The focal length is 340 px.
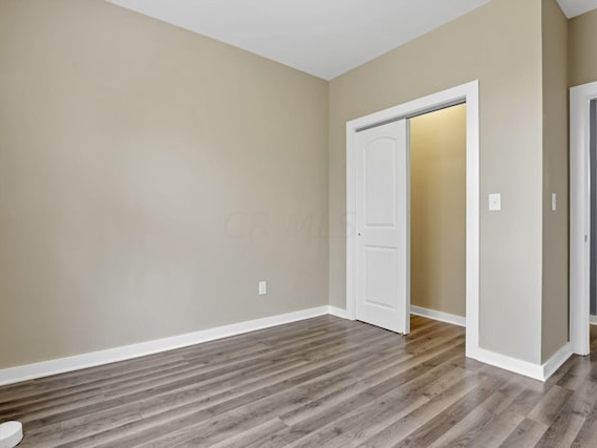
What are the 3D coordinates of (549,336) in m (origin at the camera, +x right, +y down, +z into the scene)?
(1.74, 0.78, 2.39)

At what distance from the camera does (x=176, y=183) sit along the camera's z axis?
277cm

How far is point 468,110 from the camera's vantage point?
2.62 meters

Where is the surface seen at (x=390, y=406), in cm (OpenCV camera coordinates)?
(51, 102, 191)

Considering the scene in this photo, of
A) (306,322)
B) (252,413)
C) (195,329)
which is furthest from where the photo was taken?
(306,322)

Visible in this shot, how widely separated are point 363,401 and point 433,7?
111 inches

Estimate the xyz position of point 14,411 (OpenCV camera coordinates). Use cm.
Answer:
(-155, 102, 179)

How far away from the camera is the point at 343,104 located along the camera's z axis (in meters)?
3.74

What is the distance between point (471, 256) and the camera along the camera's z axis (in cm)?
261

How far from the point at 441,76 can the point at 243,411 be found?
113 inches

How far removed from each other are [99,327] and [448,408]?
7.71 feet

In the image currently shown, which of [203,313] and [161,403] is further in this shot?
[203,313]

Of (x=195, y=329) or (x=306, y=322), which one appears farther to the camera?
(x=306, y=322)

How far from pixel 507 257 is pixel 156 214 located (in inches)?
104

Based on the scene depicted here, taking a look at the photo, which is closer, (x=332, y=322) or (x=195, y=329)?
(x=195, y=329)

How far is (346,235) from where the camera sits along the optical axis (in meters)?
3.70

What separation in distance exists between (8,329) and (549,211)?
12.0 feet

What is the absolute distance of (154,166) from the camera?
265 cm

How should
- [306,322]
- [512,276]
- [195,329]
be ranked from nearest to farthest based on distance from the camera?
[512,276], [195,329], [306,322]

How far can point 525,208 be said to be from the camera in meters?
2.33

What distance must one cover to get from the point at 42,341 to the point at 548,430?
118 inches

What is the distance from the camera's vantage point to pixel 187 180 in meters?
2.83

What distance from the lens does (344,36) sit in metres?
2.98
